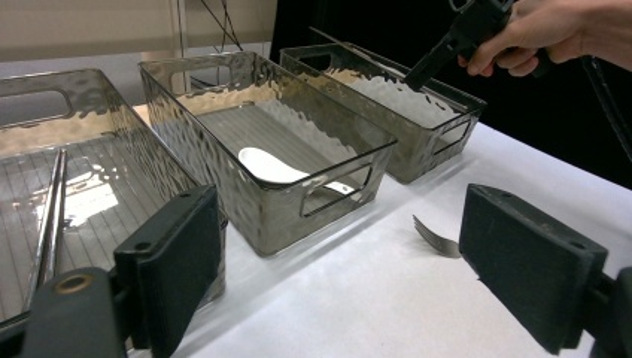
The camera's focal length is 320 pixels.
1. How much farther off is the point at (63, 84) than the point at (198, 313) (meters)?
0.095 metres
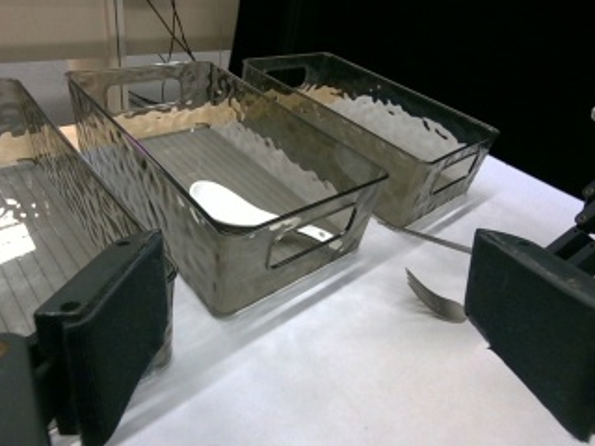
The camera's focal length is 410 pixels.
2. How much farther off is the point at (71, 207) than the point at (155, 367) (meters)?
0.079 metres
